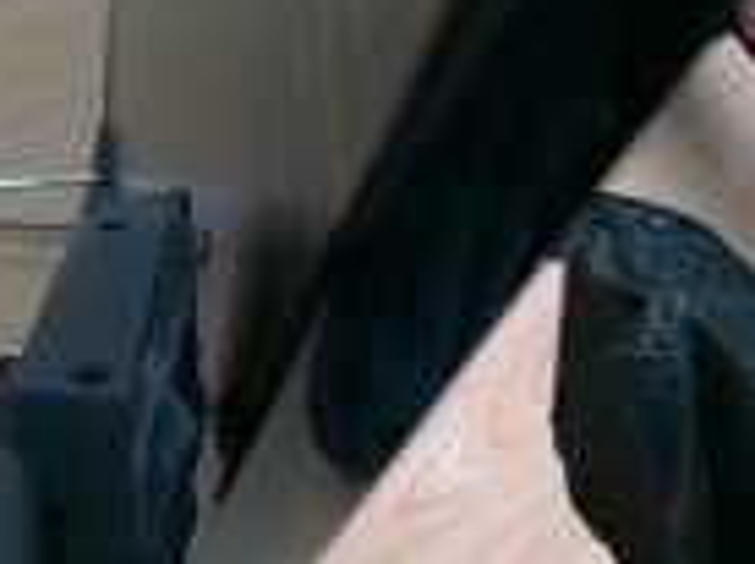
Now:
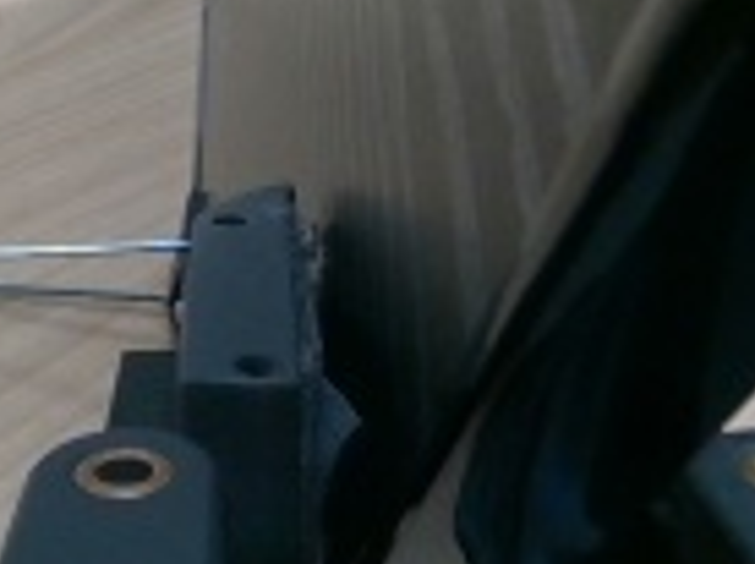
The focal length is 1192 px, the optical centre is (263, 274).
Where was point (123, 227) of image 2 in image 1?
[48, 164]
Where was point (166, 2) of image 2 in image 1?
out of view
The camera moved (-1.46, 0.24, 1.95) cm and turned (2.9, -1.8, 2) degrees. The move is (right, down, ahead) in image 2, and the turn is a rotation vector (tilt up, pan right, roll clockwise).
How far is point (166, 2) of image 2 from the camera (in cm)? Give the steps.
Match in image 1: out of view, so can't triangulate
Depth ~ 39.1 cm
